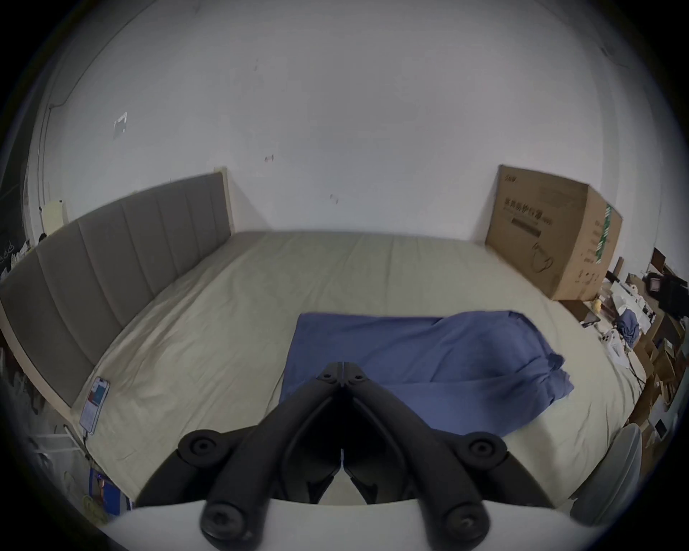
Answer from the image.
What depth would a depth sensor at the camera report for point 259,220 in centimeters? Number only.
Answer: 104.7
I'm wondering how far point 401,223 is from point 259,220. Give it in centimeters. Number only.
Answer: 77.4
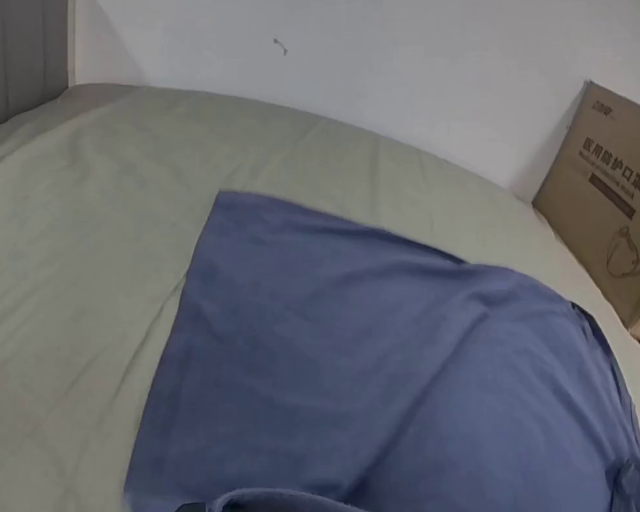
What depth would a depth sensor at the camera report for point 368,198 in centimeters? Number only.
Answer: 58.5
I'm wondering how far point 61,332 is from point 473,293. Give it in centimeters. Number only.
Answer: 42.5
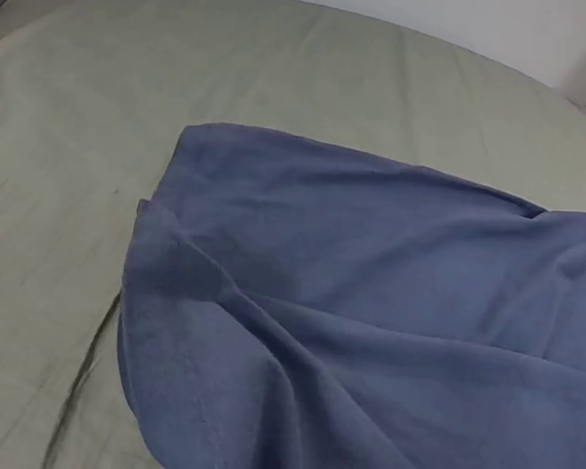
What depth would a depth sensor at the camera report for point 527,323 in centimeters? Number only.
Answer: 25.9
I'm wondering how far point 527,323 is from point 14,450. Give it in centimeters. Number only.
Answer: 31.9
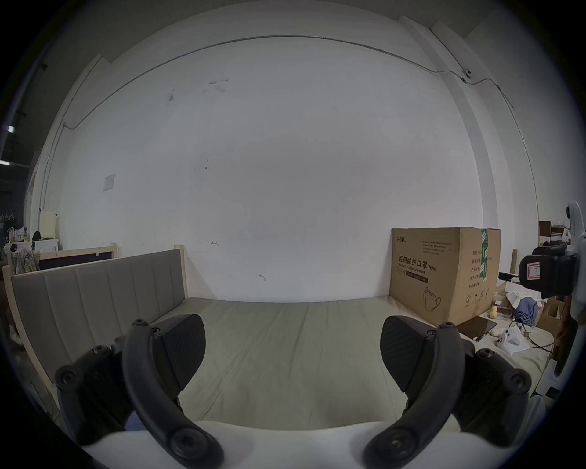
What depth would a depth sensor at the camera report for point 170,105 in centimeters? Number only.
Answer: 106.6
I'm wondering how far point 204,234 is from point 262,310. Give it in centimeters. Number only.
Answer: 64.1
